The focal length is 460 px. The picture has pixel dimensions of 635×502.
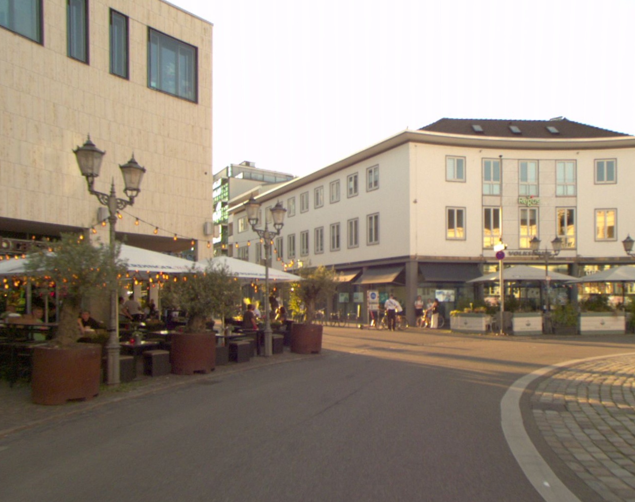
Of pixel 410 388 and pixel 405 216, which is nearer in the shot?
pixel 410 388

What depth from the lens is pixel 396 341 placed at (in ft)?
58.8

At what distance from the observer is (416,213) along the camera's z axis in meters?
27.1

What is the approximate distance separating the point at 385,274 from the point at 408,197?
4.92 m

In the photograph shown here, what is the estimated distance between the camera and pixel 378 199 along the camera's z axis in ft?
100

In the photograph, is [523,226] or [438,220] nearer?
[438,220]

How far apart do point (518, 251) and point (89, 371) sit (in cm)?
2562

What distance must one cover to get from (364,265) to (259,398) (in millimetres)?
22899

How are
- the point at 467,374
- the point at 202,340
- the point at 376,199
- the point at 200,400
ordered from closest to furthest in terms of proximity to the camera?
the point at 200,400
the point at 467,374
the point at 202,340
the point at 376,199

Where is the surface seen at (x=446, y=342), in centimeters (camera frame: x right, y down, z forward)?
(515, 360, 1742)

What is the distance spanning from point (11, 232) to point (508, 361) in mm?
18074

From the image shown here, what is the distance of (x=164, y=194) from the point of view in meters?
20.1

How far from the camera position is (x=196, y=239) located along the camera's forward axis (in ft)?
68.4

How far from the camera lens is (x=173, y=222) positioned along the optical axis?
20232mm

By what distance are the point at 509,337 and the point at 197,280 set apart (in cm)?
1466

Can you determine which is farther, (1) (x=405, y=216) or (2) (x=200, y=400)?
(1) (x=405, y=216)

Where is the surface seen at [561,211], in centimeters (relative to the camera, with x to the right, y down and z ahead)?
(1576, -254, 2862)

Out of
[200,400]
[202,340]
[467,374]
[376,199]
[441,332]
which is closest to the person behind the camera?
[200,400]

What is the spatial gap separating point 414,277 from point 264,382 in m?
18.1

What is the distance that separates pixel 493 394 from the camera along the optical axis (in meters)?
7.72

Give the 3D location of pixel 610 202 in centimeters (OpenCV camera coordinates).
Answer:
(1808, -295, 2716)

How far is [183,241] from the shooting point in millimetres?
20787

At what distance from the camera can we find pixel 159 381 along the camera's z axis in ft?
32.7
